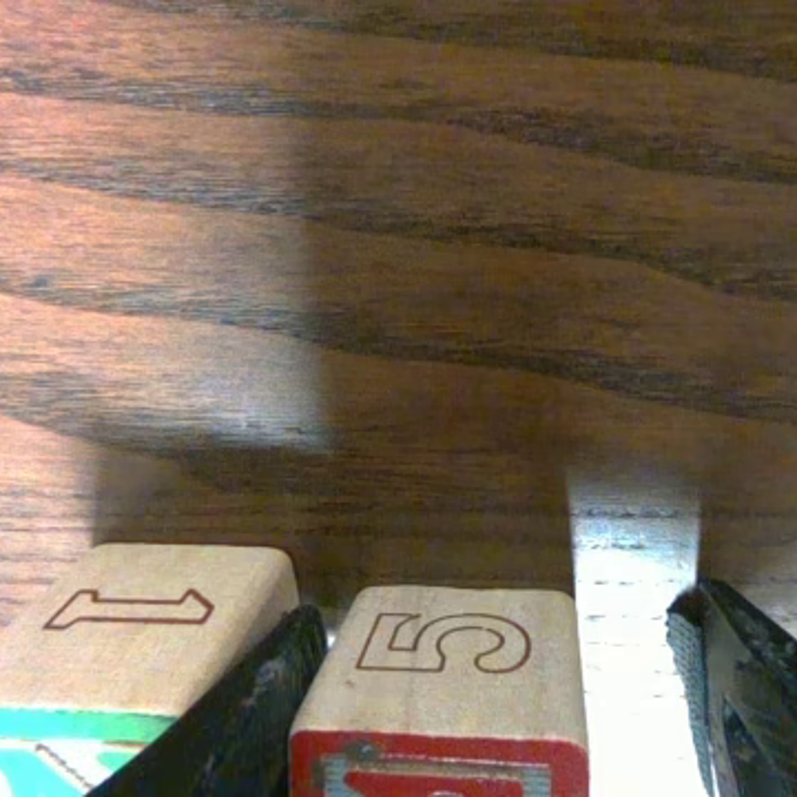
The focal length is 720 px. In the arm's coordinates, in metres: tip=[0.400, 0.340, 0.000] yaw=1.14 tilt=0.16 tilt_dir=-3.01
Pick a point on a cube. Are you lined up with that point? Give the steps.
Cube: pixel (441, 709)
Where the gripper would land: (493, 633)
Gap right in the picture ~ -0.003 m
Gap up in the picture ~ 0.010 m, ignoring height (the point only appears below the landing spot because of the viewpoint)
Picture right, in the arm's axes = (cos(yaw), sin(yaw)) = (cos(1.14), sin(1.14)) = (0.418, 0.909)
Picture up, in the arm's axes = (-sin(yaw), cos(yaw)) = (-0.909, 0.418)
Move = gap right * picture right + gap up * picture up = -0.003 * (0.418, 0.909) + 0.010 * (-0.909, 0.418) = (-0.010, 0.001) m
Goal = tip + move = (0.400, 0.340) + (-0.010, 0.001) = (0.390, 0.341) m
Distance to move = sqrt((-0.010)**2 + 0.001**2) = 0.010 m
Lined up (within 0.02 m)? 0.010 < 0.02, so yes
